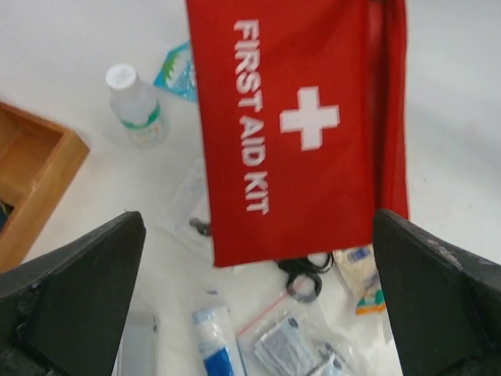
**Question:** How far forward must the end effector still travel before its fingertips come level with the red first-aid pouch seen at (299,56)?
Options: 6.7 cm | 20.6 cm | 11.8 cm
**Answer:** 11.8 cm

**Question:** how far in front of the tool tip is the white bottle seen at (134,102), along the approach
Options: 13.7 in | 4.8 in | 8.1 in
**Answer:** 8.1 in

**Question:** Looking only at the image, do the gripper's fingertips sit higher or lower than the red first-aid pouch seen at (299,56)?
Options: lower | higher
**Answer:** lower

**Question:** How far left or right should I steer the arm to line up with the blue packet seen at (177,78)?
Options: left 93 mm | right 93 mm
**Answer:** left 93 mm

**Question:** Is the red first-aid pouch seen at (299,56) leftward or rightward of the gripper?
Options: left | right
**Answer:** right

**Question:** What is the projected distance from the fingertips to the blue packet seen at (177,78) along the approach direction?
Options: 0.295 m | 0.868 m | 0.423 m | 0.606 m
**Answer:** 0.295 m

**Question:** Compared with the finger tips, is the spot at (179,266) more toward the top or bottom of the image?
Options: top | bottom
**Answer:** bottom

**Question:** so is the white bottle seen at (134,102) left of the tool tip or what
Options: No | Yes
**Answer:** Yes

